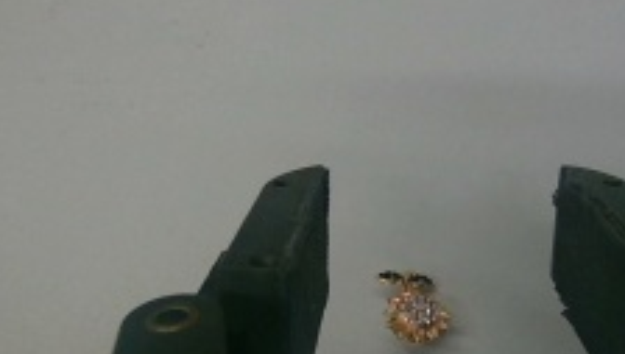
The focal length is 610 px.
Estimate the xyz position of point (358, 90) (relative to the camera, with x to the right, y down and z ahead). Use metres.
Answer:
(0.014, -0.025, 0.176)

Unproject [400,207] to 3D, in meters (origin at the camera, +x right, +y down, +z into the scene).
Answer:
(0.023, 0.008, 0.155)

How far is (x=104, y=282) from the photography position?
184 mm

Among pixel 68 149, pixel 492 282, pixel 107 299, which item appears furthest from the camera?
pixel 68 149

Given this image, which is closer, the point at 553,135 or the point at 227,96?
the point at 553,135

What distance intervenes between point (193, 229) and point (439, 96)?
3.12 inches

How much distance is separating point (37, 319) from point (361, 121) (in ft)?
0.366

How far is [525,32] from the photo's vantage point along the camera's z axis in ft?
0.528

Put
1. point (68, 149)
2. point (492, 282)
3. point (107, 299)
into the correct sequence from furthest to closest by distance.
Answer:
point (68, 149)
point (107, 299)
point (492, 282)

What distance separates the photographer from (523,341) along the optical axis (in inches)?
5.12

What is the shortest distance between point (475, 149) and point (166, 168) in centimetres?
9.5

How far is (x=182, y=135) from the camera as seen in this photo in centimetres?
19.6

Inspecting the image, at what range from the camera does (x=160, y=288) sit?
0.175m

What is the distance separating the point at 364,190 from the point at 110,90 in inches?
4.16

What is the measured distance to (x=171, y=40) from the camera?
216 millimetres

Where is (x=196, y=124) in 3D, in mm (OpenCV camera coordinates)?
(-35, -17, 196)

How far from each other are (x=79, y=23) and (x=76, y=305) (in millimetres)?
112

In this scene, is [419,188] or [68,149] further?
[68,149]

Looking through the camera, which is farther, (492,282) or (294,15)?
(294,15)

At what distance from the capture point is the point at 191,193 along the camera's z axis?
0.185m

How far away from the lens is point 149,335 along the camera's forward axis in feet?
0.230

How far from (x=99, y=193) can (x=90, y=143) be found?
21mm

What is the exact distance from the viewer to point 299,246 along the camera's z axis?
82 mm
